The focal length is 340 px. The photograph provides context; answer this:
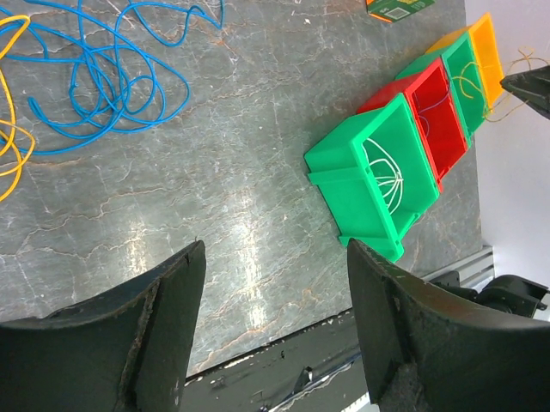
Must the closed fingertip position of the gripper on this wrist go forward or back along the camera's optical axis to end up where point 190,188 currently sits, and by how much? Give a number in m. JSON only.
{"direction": "forward", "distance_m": 0.141}

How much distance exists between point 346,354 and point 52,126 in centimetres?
38.5

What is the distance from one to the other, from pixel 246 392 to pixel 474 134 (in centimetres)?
71.8

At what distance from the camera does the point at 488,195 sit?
2.435 ft

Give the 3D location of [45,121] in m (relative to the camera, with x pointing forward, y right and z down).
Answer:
(0.216, -0.152, -0.055)

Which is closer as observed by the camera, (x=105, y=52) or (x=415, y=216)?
(x=105, y=52)

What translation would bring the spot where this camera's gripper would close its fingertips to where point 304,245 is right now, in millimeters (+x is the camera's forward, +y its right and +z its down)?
(228, 30, 23)

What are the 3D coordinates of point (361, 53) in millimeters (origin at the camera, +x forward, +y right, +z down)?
(460, 111, -210)

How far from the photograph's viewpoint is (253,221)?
33.2 centimetres

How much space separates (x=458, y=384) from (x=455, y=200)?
0.657 m

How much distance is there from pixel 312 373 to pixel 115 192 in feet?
0.927

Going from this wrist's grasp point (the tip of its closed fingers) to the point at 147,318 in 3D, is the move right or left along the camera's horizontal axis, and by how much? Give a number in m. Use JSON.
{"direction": "left", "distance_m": 0.031}

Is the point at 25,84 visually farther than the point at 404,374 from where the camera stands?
Yes

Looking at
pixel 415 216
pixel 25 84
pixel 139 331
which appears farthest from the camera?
pixel 415 216

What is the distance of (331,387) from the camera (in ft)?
1.280

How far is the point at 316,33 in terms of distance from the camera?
0.403m

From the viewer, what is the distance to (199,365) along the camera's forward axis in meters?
0.290

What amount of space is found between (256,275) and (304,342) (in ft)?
0.339

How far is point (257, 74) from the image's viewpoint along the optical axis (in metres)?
0.342

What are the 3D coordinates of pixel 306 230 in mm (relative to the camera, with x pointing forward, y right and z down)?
(379, 29, 27)

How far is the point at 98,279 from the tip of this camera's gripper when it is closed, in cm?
16.2

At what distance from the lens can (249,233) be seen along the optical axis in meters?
0.329

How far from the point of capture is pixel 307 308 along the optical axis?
1.232ft

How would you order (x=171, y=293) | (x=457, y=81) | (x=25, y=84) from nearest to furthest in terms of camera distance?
(x=171, y=293) → (x=25, y=84) → (x=457, y=81)

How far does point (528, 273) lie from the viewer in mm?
714

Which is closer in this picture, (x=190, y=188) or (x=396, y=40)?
(x=190, y=188)

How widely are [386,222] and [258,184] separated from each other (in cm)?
13.6
